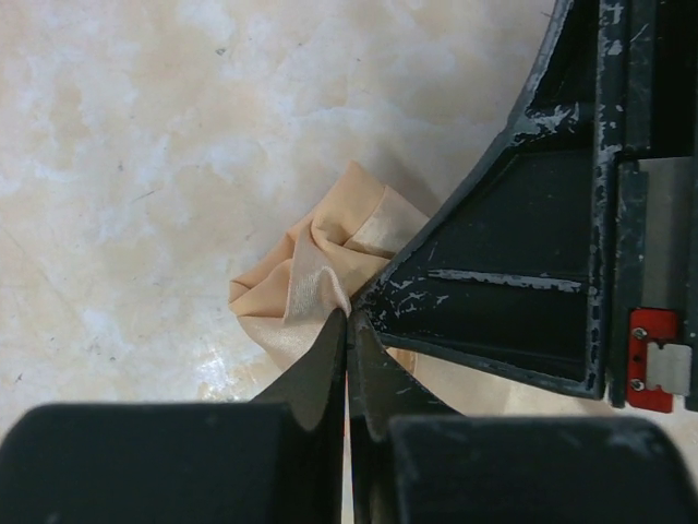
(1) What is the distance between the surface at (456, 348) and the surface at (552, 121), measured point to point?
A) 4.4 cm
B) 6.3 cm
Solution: B
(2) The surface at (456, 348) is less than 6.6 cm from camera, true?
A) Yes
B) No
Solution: B
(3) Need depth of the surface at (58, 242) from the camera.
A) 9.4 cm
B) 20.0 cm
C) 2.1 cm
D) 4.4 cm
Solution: B
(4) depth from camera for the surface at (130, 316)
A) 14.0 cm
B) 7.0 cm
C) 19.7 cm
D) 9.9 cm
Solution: C
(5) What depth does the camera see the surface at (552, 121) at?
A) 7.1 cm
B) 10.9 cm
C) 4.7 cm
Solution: B
